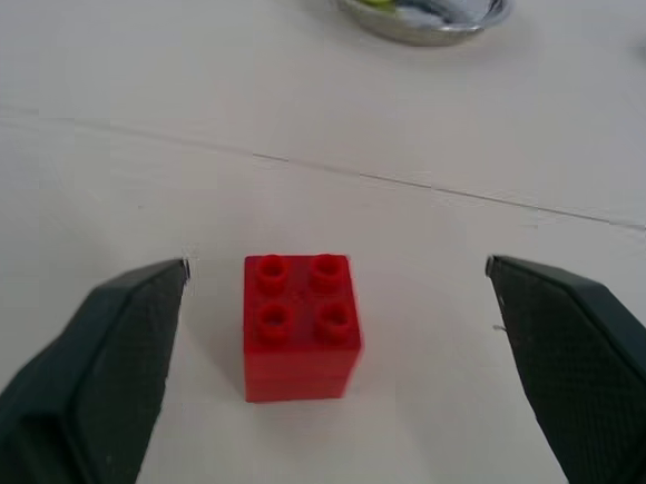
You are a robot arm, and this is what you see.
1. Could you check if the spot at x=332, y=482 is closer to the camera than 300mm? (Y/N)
Y.
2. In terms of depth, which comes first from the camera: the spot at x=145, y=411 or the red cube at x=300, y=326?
The spot at x=145, y=411.
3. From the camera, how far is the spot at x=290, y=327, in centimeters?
Around 12.3cm.
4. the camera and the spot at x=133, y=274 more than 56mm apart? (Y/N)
Y.
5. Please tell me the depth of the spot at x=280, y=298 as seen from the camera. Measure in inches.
Around 5.2in.
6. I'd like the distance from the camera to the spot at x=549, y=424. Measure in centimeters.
Around 7.7cm.
